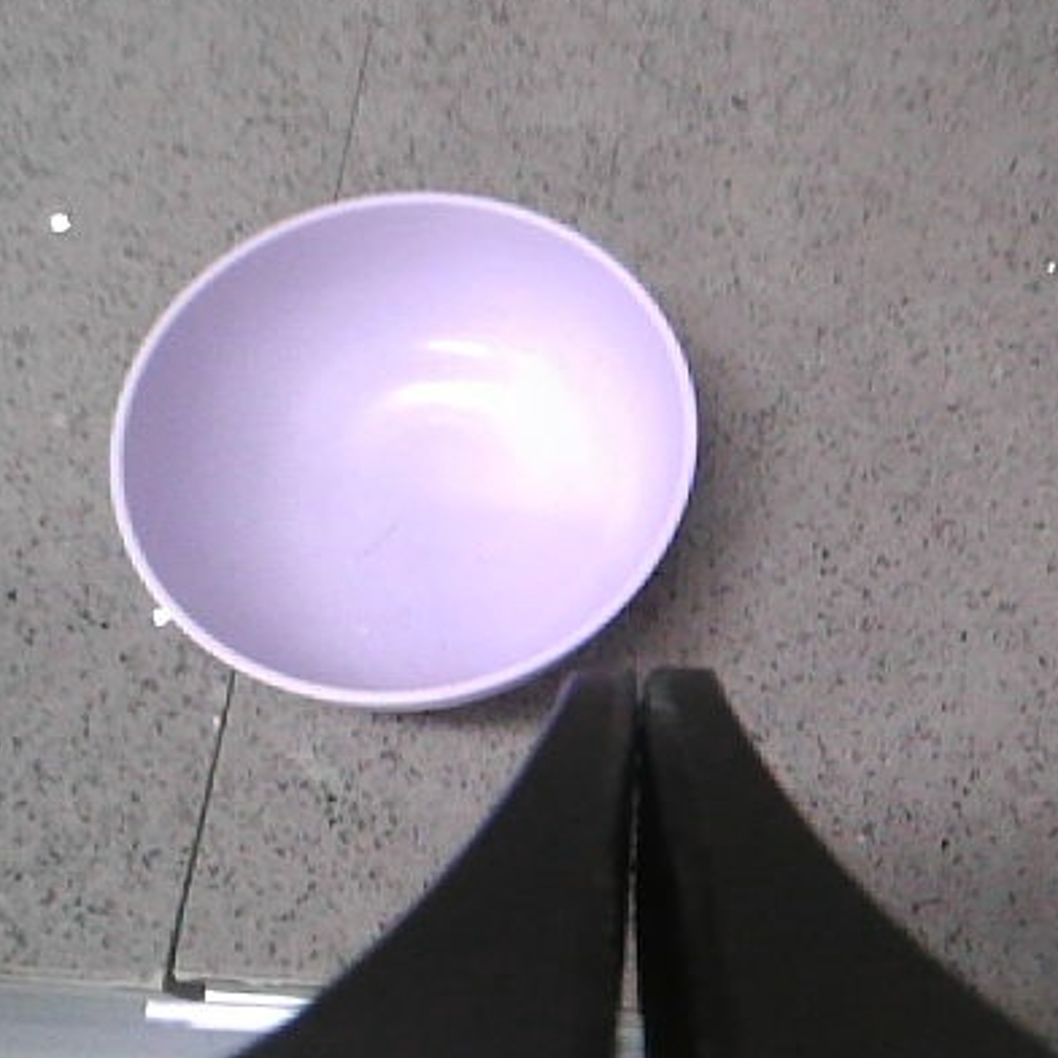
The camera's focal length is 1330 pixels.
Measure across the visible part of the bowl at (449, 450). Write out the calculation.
True size ~ 13.4 cm
Opposite edges: (112, 450), (694, 450)
Apparent size = 694 - 112 = 582 px
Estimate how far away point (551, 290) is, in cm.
34.5
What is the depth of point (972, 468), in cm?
37.5
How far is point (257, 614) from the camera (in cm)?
31.3
